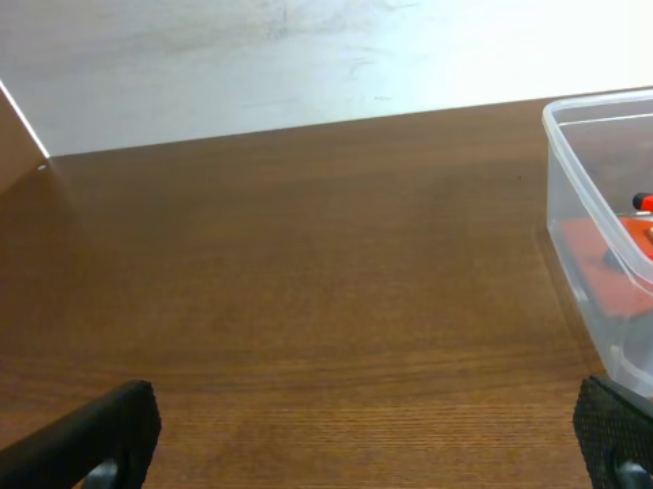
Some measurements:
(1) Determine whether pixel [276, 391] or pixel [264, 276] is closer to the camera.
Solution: I'd say pixel [276, 391].
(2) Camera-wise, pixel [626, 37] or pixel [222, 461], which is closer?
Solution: Pixel [222, 461], by the look of it.
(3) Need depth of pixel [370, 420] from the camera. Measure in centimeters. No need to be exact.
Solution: I'd estimate 25 centimeters.
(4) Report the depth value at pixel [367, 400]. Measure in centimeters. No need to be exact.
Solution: Maybe 26 centimeters.
